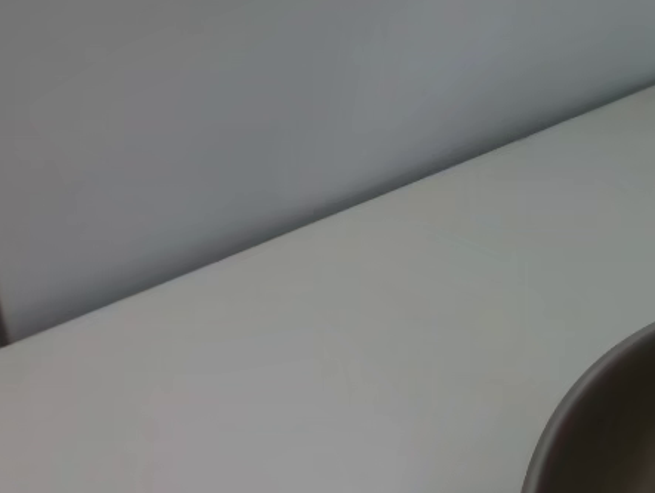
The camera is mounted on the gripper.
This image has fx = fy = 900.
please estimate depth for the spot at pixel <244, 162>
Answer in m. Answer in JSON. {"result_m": 0.372}
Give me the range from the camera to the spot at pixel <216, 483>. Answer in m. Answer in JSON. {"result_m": 0.296}
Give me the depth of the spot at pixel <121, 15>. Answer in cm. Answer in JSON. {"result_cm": 30.2}
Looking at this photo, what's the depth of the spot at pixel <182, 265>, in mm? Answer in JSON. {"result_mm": 385}
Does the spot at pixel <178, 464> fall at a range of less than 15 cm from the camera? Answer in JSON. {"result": false}
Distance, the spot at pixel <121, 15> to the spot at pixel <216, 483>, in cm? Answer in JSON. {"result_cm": 15.8}
